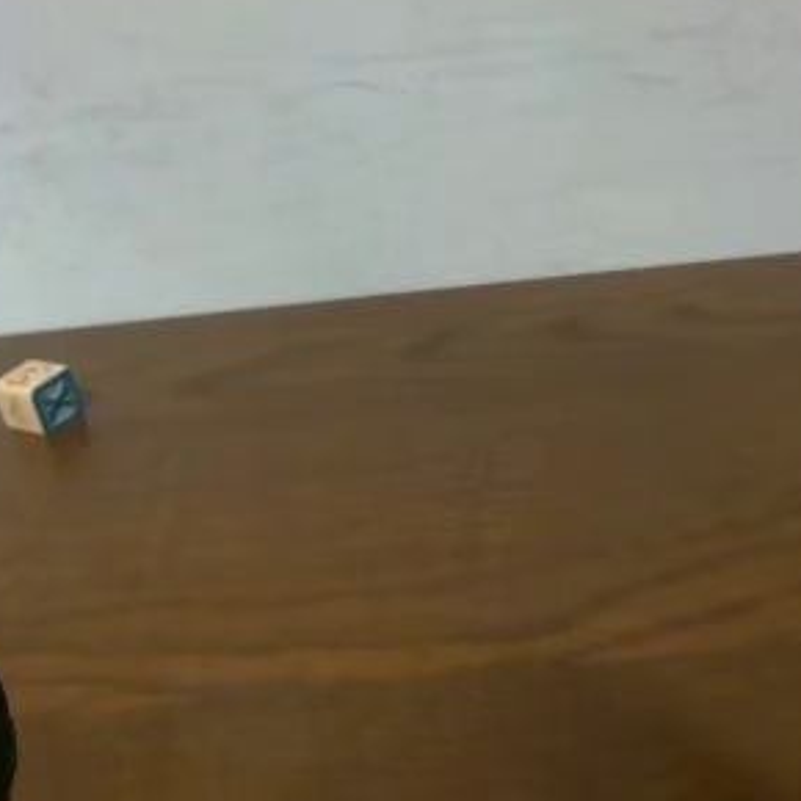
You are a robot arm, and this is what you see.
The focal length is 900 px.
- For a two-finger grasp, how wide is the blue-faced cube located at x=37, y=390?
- 4 cm
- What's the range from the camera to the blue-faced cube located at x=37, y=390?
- 48 cm
